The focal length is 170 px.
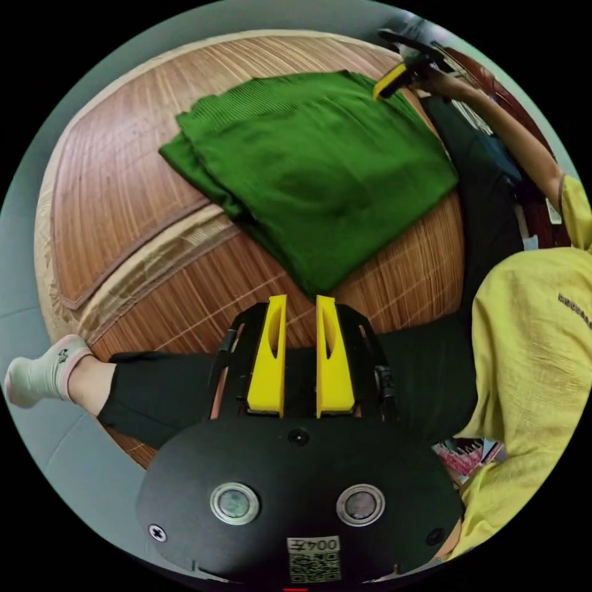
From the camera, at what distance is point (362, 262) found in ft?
0.775

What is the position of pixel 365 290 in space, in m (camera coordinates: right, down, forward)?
(0.104, -0.017, 0.256)

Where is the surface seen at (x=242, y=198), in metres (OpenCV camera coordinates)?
(-0.061, -0.113, 0.168)

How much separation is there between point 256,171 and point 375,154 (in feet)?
0.662

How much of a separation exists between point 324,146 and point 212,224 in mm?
195

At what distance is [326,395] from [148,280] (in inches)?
9.87

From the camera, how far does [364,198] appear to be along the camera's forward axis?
21.9 cm

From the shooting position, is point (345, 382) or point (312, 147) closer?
point (345, 382)

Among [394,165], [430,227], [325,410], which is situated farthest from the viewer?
[430,227]

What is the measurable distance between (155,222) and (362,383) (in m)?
0.279

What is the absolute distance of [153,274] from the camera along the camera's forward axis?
18.2 cm

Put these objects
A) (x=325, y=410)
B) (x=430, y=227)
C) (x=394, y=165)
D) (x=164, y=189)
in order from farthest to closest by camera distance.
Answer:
1. (x=430, y=227)
2. (x=394, y=165)
3. (x=164, y=189)
4. (x=325, y=410)

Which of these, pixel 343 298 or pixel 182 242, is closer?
pixel 182 242

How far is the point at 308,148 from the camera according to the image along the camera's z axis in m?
0.186

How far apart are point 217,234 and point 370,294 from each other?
0.768 feet

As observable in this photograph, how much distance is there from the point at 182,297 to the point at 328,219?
0.717 ft

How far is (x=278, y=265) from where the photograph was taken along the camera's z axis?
0.219 meters

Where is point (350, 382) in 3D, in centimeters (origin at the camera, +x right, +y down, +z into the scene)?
(2.3, 3.5, 6.9)

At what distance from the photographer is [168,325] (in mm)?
201

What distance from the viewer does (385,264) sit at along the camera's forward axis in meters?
0.255

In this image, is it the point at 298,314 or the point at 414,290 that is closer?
the point at 298,314

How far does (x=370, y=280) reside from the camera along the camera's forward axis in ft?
0.837

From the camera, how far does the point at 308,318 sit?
241mm
